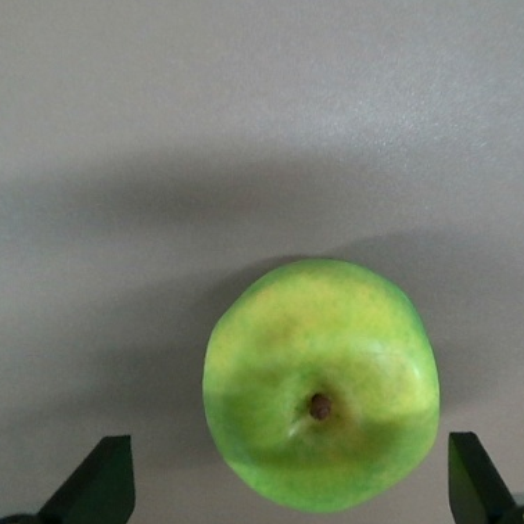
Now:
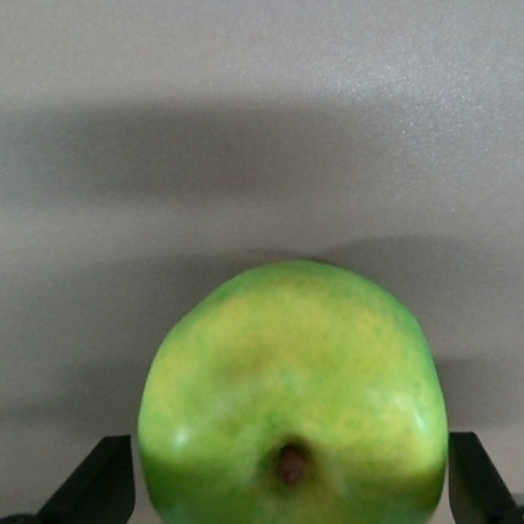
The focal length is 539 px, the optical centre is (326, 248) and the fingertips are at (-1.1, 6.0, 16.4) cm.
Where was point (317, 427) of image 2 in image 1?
[336, 371]
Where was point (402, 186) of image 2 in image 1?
[384, 193]
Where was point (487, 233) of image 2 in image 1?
[457, 223]
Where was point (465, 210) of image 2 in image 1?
[436, 206]
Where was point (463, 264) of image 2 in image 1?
[441, 250]
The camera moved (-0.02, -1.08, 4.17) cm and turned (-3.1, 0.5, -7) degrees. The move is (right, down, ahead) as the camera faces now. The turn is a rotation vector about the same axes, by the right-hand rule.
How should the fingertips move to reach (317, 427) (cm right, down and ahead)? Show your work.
Match in image 1: (336, 371)
Lens distortion: small
Corrected for the turn = (336, 371) rotated by (3.1, -0.5, 7) degrees = (318, 341)
Disparity in y = 341 - 427 = -86 px
Pixels from centre = 341 - 248 = 93 px
Depth = (focal length * move down - pixels from centre * move ahead) / disparity = (539 * (-1.08) - 93 * 4.17) / (-86) = (-582.12 - 387.81) / (-86) = -969.93 / (-86) = 11.3 cm
Right of the camera = (x - centre x) * depth / focal length = (317 - 326) * 11.3 / 539 = -0.2 cm
Down from the camera = (y - centre y) * depth / focal length = (427 - 248) * 11.3 / 539 = 3.8 cm
Offset = (right, down, depth) - fingertips = (-0.2, 3.8, 11.3) - (-1.1, 6.0, 16.4) = (0.9, -2.2, -5.1) cm
Would the fingertips close on that exact spot? no
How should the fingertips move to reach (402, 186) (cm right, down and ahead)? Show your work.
Match in image 1: (384, 193)
Lens distortion: small
Corrected for the turn = (384, 193) rotated by (3.1, -0.5, 7) degrees = (388, 171)
Disparity in y = 171 - 186 = -15 px
Pixels from centre = 171 - 248 = -77 px
Depth = (focal length * move down - pixels from centre * move ahead) / disparity = (539 * (-1.08) - (-77) * 4.17) / (-15) = (-582.12 - (-321.09)) / (-15) = -261.03 / (-15) = 17.4 cm
Right of the camera = (x - centre x) * depth / focal length = (402 - 326) * 17.4 / 539 = 2.5 cm
Down from the camera = (y - centre y) * depth / focal length = (186 - 248) * 17.4 / 539 = -2.0 cm
Offset = (right, down, depth) - fingertips = (2.5, -2.0, 17.4) - (-1.1, 6.0, 16.4) = (3.6, -8.0, 1.0) cm
Would the fingertips close on that exact spot? no
